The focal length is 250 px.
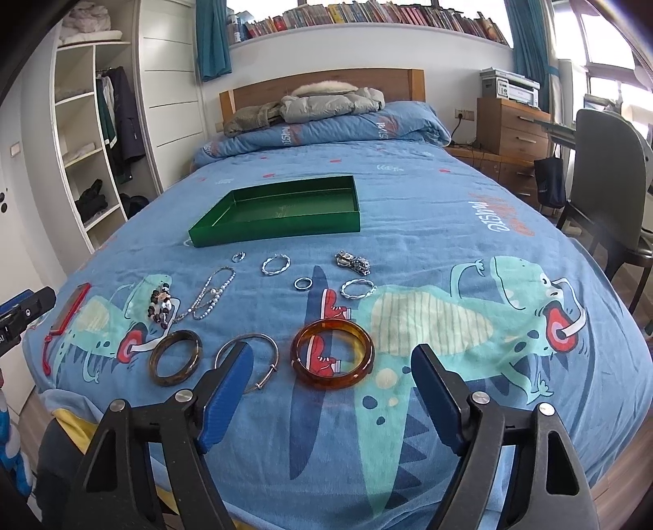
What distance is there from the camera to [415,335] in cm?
23.0

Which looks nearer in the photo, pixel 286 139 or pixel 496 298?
pixel 496 298

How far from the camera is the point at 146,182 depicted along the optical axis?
50.54 inches

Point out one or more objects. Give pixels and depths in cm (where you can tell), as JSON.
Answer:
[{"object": "amber bangle", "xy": [333, 354]}, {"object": "brown bangle", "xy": [176, 358]}, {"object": "chain", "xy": [210, 294]}, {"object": "silver bangle", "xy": [277, 350]}, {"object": "bed", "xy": [408, 468], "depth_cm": 14.1}, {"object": "green tray", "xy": [282, 222], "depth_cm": 37.7}]

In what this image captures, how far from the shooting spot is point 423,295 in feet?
0.860

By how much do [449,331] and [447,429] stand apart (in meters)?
0.182

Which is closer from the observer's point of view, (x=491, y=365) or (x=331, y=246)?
(x=491, y=365)

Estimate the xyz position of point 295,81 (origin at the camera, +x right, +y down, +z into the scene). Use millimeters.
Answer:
(-271, -1439, 1414)

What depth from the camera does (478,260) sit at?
29.8cm

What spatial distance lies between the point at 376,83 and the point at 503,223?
1.629 meters

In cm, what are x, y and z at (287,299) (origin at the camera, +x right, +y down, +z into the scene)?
(-5.1, 2.4, 28.2)

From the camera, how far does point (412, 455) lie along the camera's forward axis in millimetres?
148

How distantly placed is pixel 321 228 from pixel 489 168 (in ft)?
5.274

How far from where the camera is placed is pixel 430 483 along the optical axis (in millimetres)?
129

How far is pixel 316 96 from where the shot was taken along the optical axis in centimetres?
120.4

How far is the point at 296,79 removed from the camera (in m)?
1.403

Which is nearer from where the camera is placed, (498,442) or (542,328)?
(498,442)

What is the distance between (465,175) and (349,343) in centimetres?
68.9
